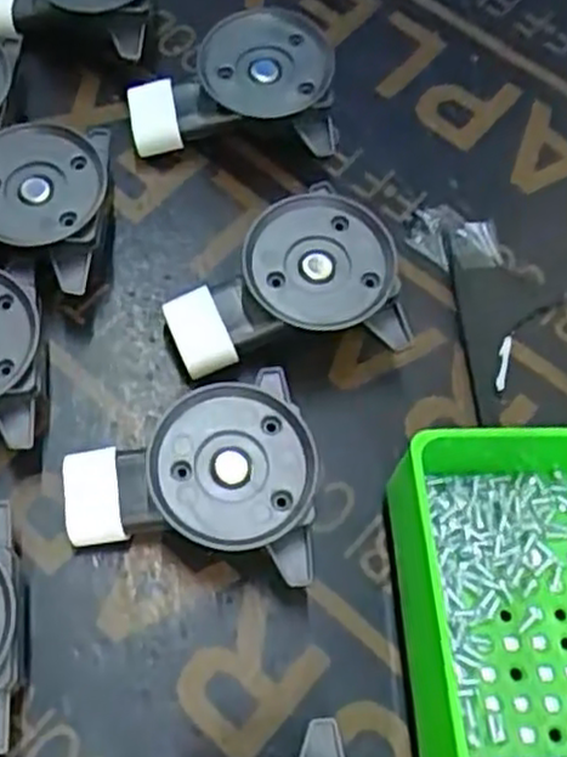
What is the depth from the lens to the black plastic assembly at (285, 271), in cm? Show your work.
Edge pixels: (161, 307), (399, 272)
Physical size across the view ≈ 7.1 cm
Apparent size = √((399 - 161)² + (307 - 272)²) = 241 px
Focal length ≈ 820 px
Depth = focal length × physical size / apparent size = 820 × 7.1 / 241 = 24.2 cm
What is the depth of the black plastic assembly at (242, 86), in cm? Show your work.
Edge pixels: (127, 90), (331, 90)
Physical size across the view ≈ 6.8 cm
Apparent size = 331 - 127 = 204 px
Depth = focal length × physical size / apparent size = 820 × 6.8 / 204 = 27.3 cm
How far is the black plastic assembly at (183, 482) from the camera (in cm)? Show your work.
Edge pixels: (61, 476), (318, 476)
Physical size across the view ≈ 7.0 cm
Apparent size = 318 - 61 = 257 px
Depth = focal length × physical size / apparent size = 820 × 7.0 / 257 = 22.3 cm
